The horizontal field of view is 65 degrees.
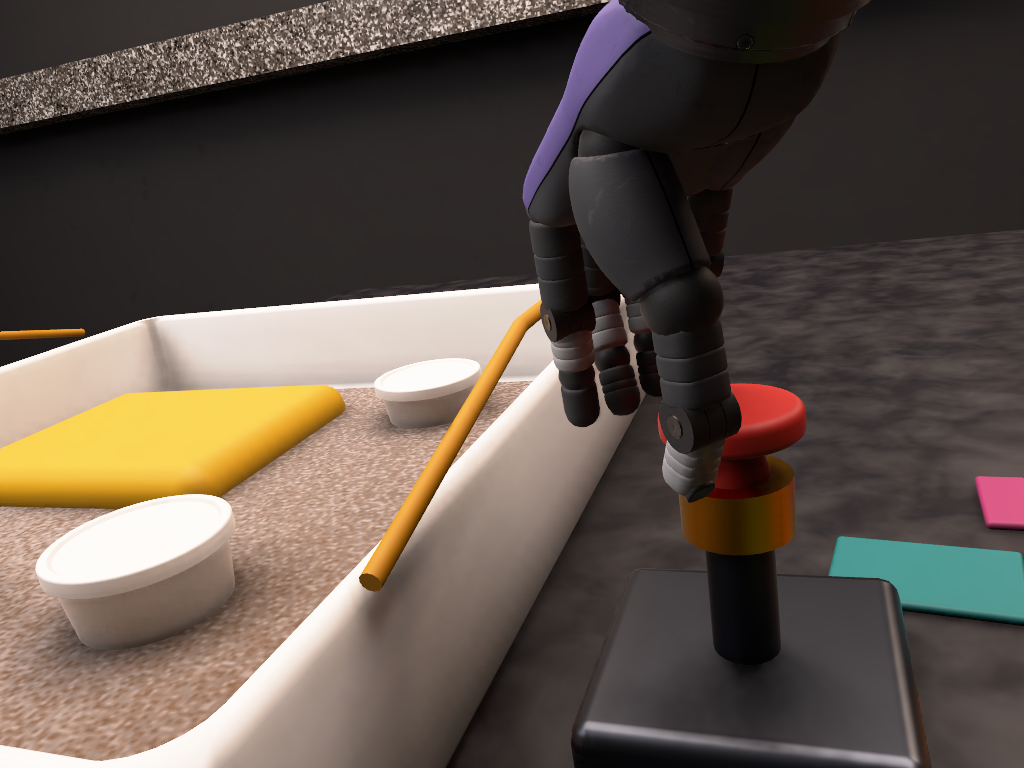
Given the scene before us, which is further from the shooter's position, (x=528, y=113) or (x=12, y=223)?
(x=12, y=223)

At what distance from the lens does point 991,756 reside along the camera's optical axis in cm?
28.8

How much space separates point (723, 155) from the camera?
0.817 ft

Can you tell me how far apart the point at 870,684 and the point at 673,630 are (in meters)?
0.08

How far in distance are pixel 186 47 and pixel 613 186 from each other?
1.72 m

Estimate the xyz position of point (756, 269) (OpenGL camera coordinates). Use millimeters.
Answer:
(359, 168, -1192)

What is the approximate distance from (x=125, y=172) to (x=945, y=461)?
193.7 cm

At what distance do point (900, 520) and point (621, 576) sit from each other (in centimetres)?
16.0

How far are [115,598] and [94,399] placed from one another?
0.53 meters

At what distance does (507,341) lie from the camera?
377 mm

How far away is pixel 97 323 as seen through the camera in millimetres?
2113

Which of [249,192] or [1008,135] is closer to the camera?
[1008,135]

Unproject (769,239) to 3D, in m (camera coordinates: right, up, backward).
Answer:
(0.479, 0.269, -1.509)

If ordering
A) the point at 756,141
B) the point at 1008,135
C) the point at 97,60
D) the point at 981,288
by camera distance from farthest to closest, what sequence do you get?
the point at 97,60
the point at 1008,135
the point at 981,288
the point at 756,141

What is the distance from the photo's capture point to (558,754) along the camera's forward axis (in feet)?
1.05

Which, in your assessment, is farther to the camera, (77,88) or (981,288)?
(77,88)

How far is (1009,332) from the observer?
740 mm

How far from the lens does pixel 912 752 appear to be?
0.851 ft

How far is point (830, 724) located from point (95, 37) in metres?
2.09

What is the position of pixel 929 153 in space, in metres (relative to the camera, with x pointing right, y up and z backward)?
(0.711, 0.392, -1.381)

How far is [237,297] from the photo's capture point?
1.94 metres

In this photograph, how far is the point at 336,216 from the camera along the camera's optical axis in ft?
5.86

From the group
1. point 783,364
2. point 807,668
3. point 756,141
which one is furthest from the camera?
point 783,364
